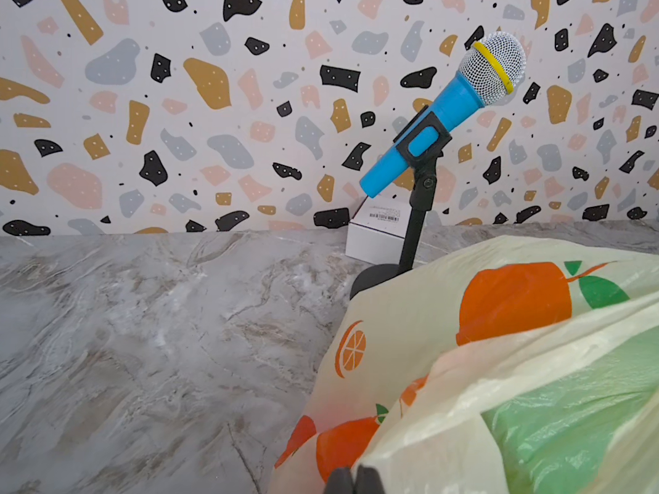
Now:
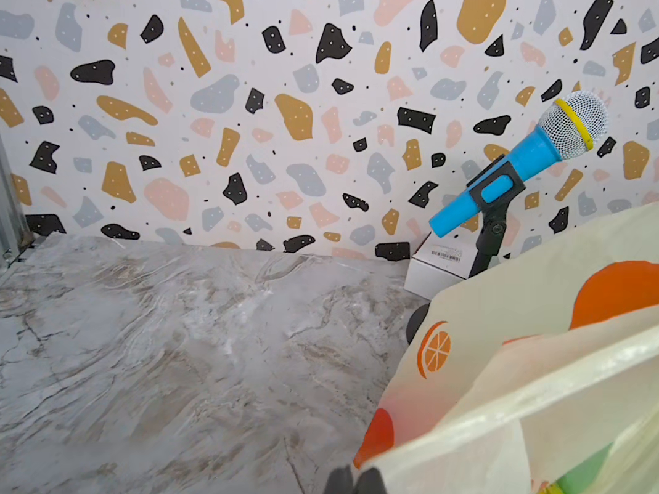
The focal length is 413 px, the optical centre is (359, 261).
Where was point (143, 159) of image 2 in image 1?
[39, 144]
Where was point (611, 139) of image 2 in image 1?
[535, 84]
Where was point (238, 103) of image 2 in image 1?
[141, 72]
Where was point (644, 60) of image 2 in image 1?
[560, 1]
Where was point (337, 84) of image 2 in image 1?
[251, 43]
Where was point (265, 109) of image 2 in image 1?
[174, 77]
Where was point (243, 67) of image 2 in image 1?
[141, 30]
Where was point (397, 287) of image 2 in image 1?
[338, 254]
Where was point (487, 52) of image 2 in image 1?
[406, 0]
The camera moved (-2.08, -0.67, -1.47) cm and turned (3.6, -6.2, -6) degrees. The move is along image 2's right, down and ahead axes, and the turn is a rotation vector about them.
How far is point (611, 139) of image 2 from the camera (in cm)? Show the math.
In image 1: (535, 84)
Lens distortion: small, but non-square pixels can throw off triangulation
Depth ≈ 59.7 cm
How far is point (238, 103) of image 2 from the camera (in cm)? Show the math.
In image 1: (141, 72)
Lens distortion: small, but non-square pixels can throw off triangulation
Depth ≈ 51.7 cm
